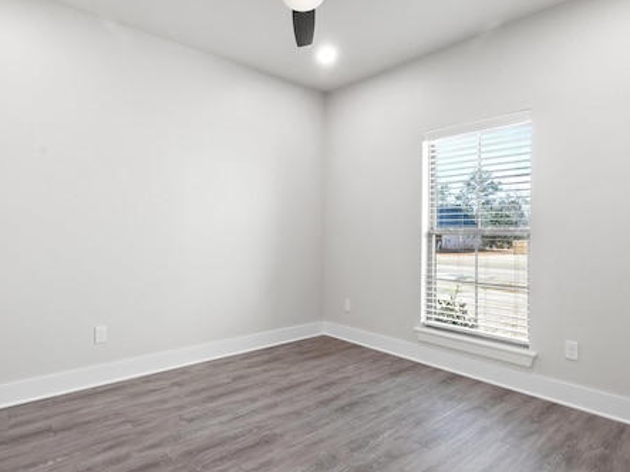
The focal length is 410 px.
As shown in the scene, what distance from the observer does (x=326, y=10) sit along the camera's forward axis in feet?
9.82

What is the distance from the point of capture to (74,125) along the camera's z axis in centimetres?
292

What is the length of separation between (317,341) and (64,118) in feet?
10.3

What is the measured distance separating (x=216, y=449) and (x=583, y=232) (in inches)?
109

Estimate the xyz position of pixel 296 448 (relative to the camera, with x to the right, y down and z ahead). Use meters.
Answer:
(-0.11, 1.18, 2.26)

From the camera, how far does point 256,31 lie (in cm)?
329

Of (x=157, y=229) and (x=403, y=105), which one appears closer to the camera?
(x=157, y=229)

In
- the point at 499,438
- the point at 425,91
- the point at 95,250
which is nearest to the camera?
the point at 499,438

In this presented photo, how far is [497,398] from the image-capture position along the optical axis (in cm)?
303

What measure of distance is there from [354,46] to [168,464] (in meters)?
3.39

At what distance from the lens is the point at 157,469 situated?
2.02m

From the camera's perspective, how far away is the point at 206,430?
7.99 ft

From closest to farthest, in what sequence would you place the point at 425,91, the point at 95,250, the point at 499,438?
the point at 499,438 → the point at 95,250 → the point at 425,91

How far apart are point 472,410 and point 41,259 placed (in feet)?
10.4

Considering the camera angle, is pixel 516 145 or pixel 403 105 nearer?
pixel 516 145

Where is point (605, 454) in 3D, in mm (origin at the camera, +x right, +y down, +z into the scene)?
(1573, 1189, 2314)

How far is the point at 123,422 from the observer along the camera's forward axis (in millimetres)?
2481

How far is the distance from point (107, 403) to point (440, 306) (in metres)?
2.84

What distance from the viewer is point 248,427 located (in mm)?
2485

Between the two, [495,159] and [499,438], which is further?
[495,159]

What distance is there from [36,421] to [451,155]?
373 cm

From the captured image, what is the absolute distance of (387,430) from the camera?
8.23 feet

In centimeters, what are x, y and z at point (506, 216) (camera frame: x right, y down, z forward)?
(153, -16, 333)
